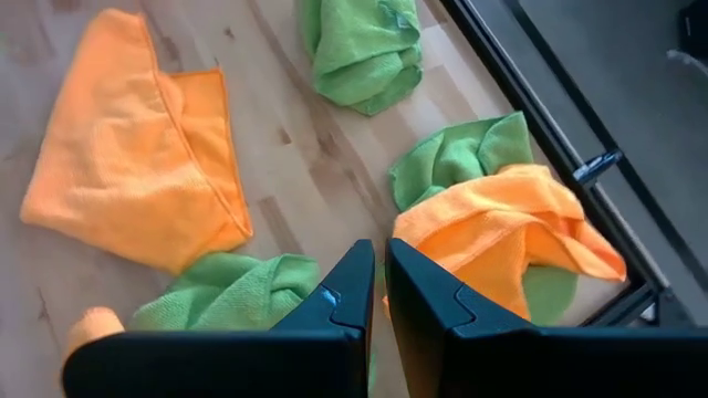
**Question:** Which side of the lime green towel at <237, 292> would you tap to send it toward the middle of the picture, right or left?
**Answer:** left

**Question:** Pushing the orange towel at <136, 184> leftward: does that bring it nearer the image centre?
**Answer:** no

